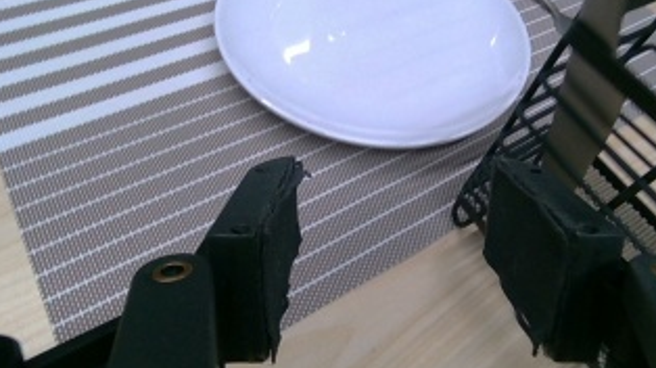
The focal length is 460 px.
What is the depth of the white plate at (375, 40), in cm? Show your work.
Physical size ≈ 19.6 cm
Edge pixels: (216, 13), (528, 65)
Size in the image = √((528 − 216)² + (65 − 13)²) = 316 px
Distance = focal length × physical size ÷ size in the image = 460 × 19.6 ÷ 316 = 28.5 cm
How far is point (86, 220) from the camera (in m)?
0.216
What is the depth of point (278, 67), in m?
0.275
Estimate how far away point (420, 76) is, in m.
0.285
